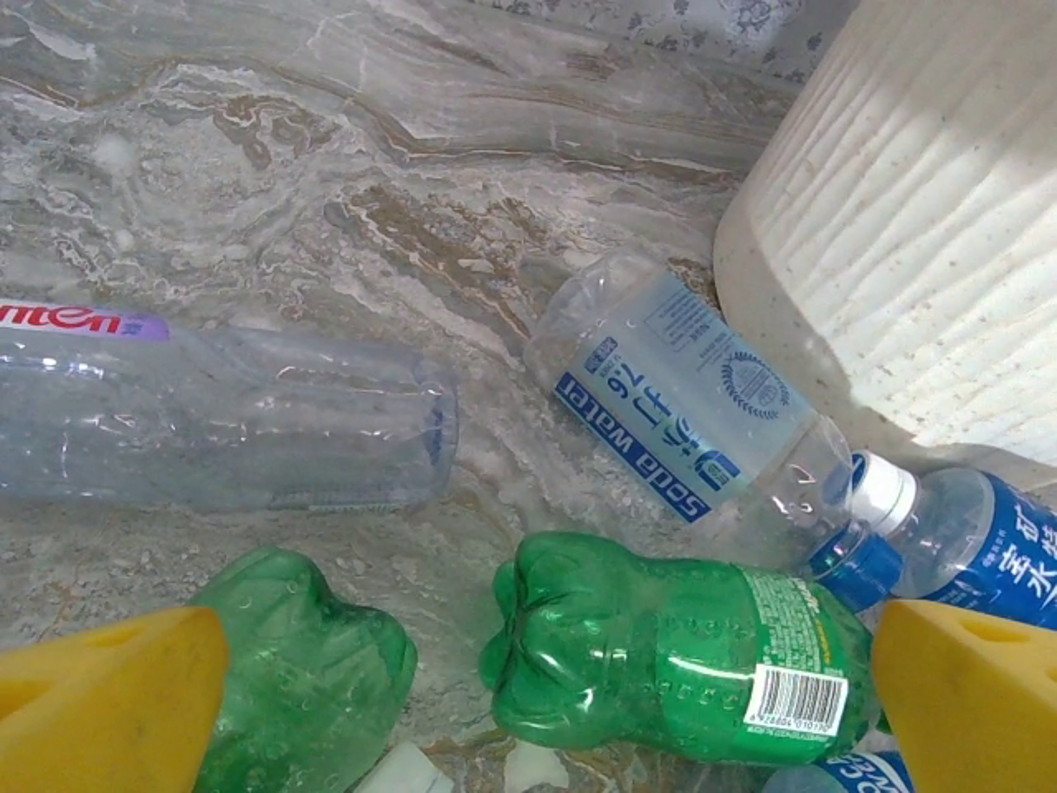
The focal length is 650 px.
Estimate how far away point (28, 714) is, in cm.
6.3
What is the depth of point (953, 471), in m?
0.262
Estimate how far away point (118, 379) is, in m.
0.175
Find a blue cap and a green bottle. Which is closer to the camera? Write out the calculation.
Blue cap: pixel (861, 574), depth ≈ 23.4 cm
Green bottle: pixel (710, 661), depth ≈ 18.0 cm
Depths: 18.0 < 23.4
Closer: green bottle
